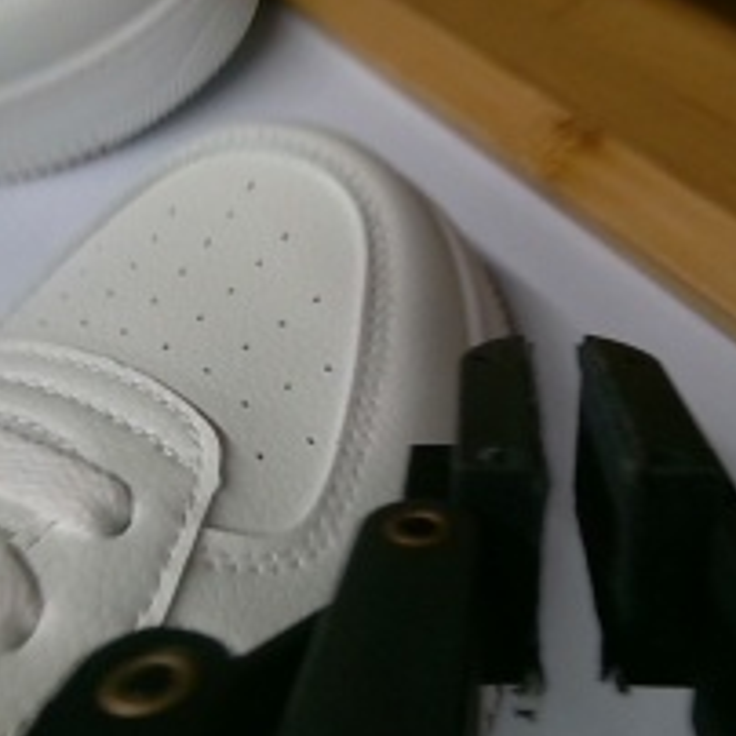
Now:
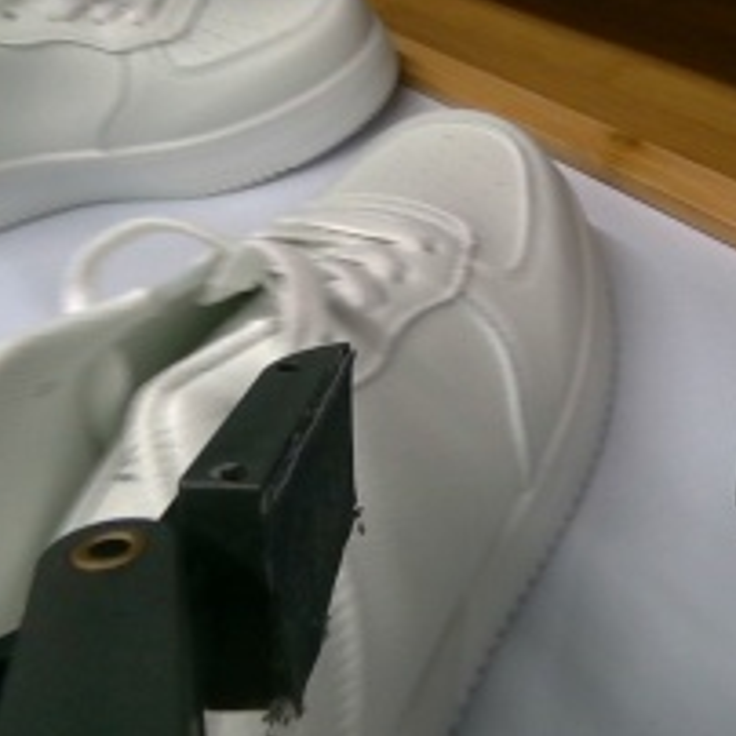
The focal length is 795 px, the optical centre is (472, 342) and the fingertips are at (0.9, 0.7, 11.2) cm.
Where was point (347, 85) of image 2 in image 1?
[174, 24]
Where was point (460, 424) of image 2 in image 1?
out of view
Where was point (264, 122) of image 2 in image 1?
[50, 82]
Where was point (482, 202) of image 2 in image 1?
[273, 351]
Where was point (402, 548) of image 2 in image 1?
out of view
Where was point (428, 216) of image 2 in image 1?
[143, 413]
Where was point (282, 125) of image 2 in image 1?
[80, 86]
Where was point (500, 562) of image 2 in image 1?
out of view
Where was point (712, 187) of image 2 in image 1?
[705, 235]
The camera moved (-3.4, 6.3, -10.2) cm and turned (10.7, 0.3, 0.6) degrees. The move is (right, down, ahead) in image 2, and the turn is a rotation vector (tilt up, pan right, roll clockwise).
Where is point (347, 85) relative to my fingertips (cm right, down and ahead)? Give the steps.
In image 1: (174, 24)
Lens distortion: small
Corrected for the turn = (174, 24) rotated by (-10.7, -0.3, -0.6) degrees = (183, 188)
Shift in x = 183 - 347 = -164 px
Pixels from centre = 183 - 472 = -289 px
Depth = (focal length * move right - pixels from centre * move ahead) / shift = (795 * (-3.4) - (-289) * (-10.2)) / (-164) = (-2703 - 2947.8) / (-164) = -5650.8 / (-164) = 34.5 cm
Right of the camera = (x - centre x) * depth / focal length = (347 - 472) * 34.5 / 795 = -5.4 cm
Down from the camera = (y - centre y) * depth / focal length = (85 - 342) * 34.5 / 795 = -11.2 cm
From the fingertips = (right, down, depth) - fingertips = (-5.4, -11.2, 34.5) - (0.9, 0.7, 11.2) = (-6.3, -11.9, 23.3) cm
Between the fingers? no
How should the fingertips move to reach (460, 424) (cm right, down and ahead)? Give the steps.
In image 1: out of view, so can't triangulate
Depth by eye ~ 17.6 cm
Right of the camera = (x - centre x) * depth / focal length = (460 - 472) * 17.6 / 795 = -0.3 cm
Down from the camera = (y - centre y) * depth / focal length = (424 - 342) * 17.6 / 795 = 1.8 cm
From the fingertips = (right, down, depth) - fingertips = (-0.3, 1.8, 17.6) - (0.9, 0.7, 11.2) = (-1.2, 1.1, 6.4) cm
Between the fingers? no
